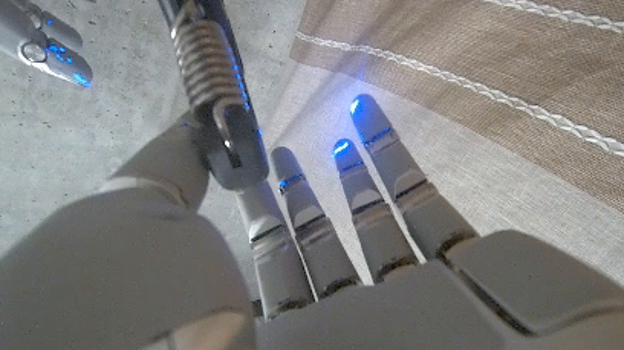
(1) please estimate depth for the surface at x=430, y=170
Solution: It's about 21 inches away.
(2) In this picture, how far from the camera is the surface at x=540, y=112?
Solution: About 16 inches from the camera.
(3) How far from the camera would you say the surface at x=390, y=103 is?
Solution: Depth: 24 inches.
(4) how far away is the surface at x=412, y=87 from the camera in this shot
Solution: Roughly 22 inches from the viewpoint.
(5) Distance of the surface at x=427, y=147 from the lens?
Solution: Roughly 21 inches.
(6) Need the camera-distance difference: the surface at x=52, y=191 minus the surface at x=9, y=119.
Solution: By about 4 inches.
